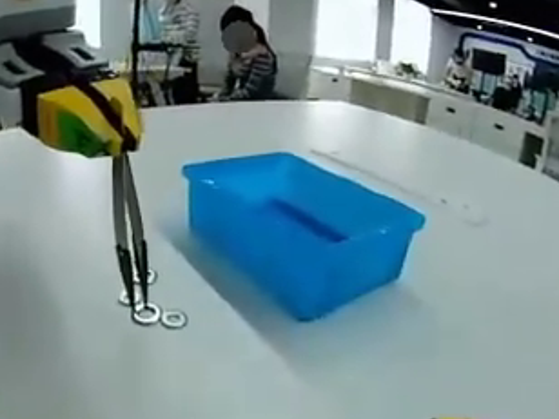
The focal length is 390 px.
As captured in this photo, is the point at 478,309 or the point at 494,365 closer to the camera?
the point at 494,365

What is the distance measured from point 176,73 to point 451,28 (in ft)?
18.617

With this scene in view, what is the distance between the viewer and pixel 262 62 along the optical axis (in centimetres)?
221.8

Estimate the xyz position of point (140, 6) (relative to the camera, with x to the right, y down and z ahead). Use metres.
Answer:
(-0.696, -1.136, 1.789)

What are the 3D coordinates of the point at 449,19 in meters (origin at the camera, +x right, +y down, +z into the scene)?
(3.157, -3.416, 5.800)

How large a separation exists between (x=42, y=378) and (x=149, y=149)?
429mm

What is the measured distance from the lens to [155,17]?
6.023 ft

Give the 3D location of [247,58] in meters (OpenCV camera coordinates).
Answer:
(-0.164, -0.920, 2.211)

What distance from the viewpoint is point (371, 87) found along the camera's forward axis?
10.458 ft

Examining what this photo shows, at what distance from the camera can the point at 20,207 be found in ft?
1.084

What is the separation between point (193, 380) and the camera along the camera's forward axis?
177 millimetres

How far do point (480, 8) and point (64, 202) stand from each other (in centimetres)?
718.5

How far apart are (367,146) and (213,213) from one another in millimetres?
480

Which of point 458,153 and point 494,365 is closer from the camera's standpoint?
point 494,365

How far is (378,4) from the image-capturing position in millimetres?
5564

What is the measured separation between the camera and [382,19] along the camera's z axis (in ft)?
18.571

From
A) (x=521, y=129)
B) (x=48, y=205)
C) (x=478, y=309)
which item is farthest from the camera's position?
(x=521, y=129)

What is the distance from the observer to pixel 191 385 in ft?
0.568

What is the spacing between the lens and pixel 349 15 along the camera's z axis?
531.6 centimetres

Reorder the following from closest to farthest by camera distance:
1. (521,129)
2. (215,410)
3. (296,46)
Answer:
(215,410), (521,129), (296,46)

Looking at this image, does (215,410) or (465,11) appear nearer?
(215,410)

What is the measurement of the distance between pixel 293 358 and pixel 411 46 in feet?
22.199

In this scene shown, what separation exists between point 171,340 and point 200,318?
1.02 inches
